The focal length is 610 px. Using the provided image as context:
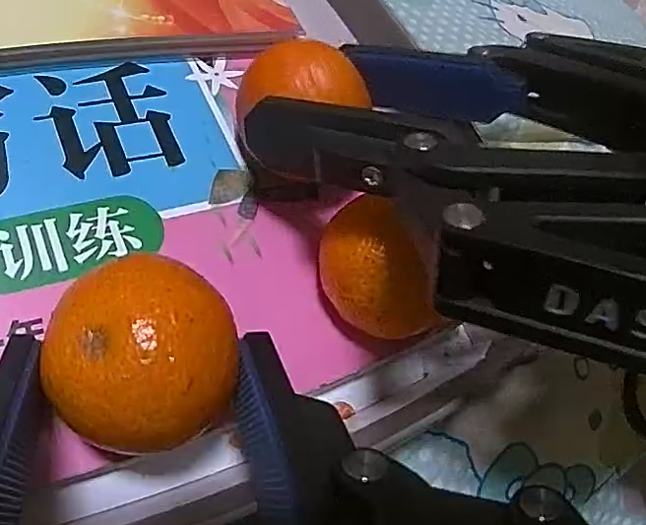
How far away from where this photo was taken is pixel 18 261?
131 mm

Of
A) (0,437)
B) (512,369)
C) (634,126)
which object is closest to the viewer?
(0,437)

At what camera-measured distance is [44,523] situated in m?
0.110

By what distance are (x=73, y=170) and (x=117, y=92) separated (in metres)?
0.033

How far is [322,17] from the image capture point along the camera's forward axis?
21.3 centimetres

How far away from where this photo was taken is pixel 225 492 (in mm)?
119

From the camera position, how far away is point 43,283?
132mm

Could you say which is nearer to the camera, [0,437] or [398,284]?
[0,437]

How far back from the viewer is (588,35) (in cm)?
33.0

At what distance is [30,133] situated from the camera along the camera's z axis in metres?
0.147

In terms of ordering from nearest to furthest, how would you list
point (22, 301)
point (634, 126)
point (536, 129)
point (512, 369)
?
point (22, 301)
point (634, 126)
point (512, 369)
point (536, 129)

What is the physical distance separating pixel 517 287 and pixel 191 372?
0.057m

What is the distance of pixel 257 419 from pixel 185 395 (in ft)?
0.044

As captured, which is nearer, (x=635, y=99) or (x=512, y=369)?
(x=635, y=99)

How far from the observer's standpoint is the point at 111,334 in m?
0.100

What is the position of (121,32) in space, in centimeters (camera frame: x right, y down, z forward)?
(-5.9, -7.0, 16.7)

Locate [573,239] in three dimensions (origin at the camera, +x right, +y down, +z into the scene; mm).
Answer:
(44, -3, 98)

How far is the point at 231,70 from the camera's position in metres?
0.191

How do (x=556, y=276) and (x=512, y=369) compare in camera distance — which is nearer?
(x=556, y=276)

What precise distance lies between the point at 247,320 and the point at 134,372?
0.056 metres

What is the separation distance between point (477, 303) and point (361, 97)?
82mm

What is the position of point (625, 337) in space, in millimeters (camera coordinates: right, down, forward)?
(50, 13, 90)

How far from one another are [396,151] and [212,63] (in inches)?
3.66
